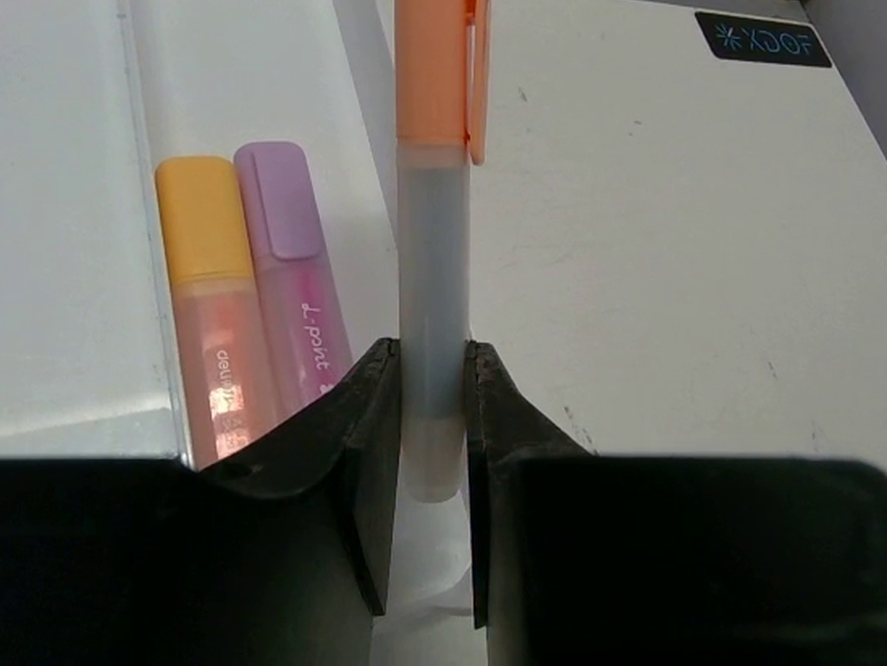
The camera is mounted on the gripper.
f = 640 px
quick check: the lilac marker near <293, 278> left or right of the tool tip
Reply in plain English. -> Measured against the claw, the lilac marker near <293, 278> lies left.
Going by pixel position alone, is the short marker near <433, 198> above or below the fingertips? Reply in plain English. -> The short marker near <433, 198> appears above the fingertips in the picture.
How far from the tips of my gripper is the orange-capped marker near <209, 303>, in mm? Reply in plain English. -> Distance from the fingertips to the orange-capped marker near <209, 303>: 72 mm.
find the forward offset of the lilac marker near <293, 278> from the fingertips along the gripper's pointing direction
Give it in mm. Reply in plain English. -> In the gripper's forward direction, the gap from the tips to the lilac marker near <293, 278> measures 41 mm.
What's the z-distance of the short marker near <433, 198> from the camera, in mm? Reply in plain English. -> The depth of the short marker near <433, 198> is 124 mm.
